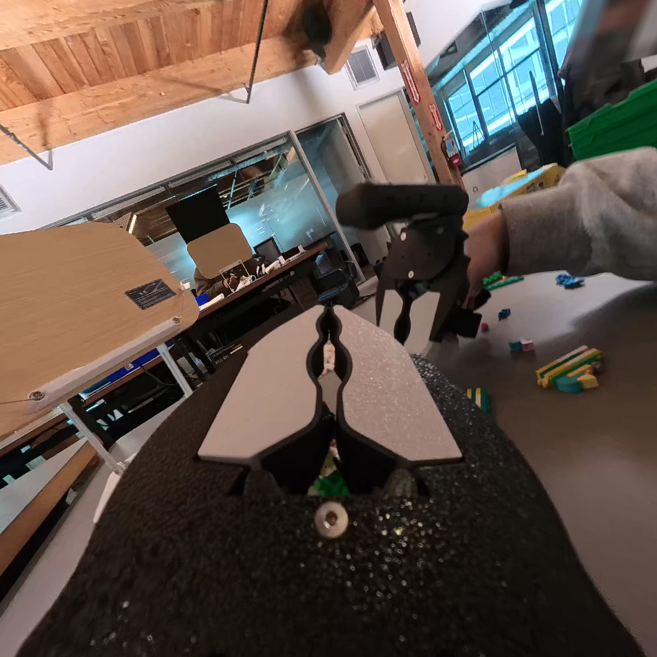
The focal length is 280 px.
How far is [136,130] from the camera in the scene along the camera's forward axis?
10.600 feet

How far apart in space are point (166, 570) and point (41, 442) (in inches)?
88.31

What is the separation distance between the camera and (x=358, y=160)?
4479 mm

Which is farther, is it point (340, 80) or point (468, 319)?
point (340, 80)

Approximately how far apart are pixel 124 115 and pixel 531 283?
4.47 m

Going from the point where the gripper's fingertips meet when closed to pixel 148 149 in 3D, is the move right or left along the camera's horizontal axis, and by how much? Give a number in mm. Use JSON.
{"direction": "left", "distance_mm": 2156}

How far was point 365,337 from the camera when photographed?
0.10 metres

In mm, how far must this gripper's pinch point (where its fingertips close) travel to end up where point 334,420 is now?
150

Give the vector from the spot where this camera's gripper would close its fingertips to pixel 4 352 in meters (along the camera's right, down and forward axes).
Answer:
(-0.372, 0.038, 0.173)

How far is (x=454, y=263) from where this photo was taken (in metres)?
0.22

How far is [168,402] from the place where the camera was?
188.9 centimetres

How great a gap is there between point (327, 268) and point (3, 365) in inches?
179.07

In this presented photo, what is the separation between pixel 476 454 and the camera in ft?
0.21

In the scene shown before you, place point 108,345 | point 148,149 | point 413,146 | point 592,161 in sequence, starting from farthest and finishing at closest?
point 413,146
point 148,149
point 108,345
point 592,161

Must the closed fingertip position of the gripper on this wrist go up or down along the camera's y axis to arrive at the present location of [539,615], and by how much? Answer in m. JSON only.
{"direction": "down", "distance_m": 0.051}

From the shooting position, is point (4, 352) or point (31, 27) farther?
point (31, 27)

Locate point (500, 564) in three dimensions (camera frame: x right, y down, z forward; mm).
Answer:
(28, 38, 44)

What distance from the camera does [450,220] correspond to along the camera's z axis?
22.4 centimetres

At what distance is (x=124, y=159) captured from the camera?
10.555 ft

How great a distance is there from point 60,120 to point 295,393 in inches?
180.64

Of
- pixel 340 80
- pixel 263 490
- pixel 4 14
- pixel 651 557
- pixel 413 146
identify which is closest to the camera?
pixel 263 490

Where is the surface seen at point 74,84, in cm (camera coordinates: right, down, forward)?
(-265.2, -254.2, 287.4)

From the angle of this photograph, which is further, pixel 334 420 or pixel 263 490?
pixel 334 420

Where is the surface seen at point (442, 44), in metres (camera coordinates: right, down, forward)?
(1.618, -4.025, 3.909)

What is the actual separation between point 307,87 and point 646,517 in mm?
5255

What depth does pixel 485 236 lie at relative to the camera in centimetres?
25.4
